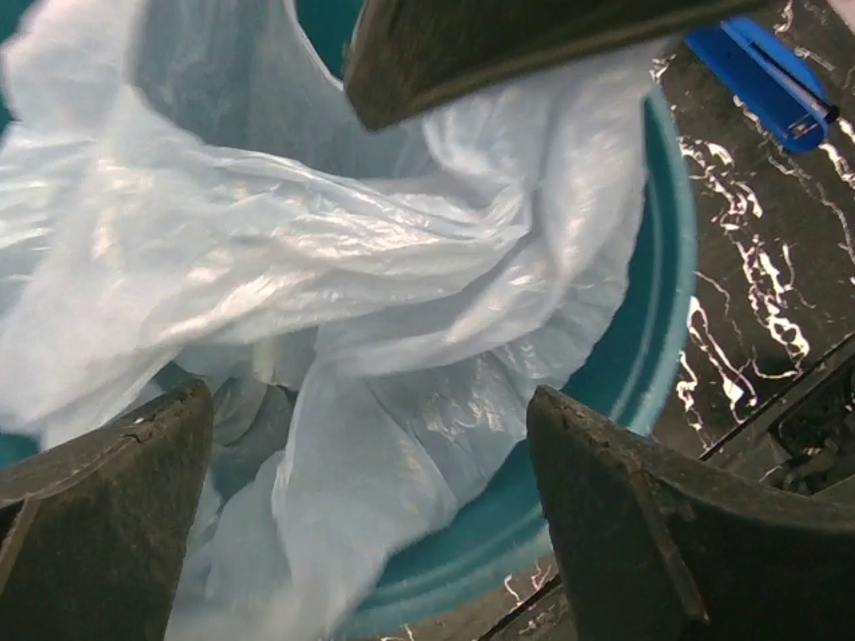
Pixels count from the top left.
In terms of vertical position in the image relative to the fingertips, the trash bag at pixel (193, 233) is further up.
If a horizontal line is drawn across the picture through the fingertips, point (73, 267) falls above it.
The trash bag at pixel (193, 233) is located 2.3 in from the end effector's fingertips.
